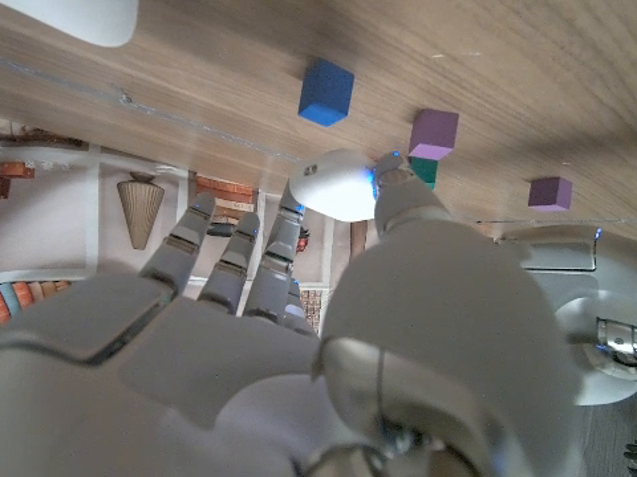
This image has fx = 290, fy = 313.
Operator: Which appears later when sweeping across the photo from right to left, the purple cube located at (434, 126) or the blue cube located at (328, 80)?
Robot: the blue cube
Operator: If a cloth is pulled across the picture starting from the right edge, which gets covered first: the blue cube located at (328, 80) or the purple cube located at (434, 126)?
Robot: the purple cube
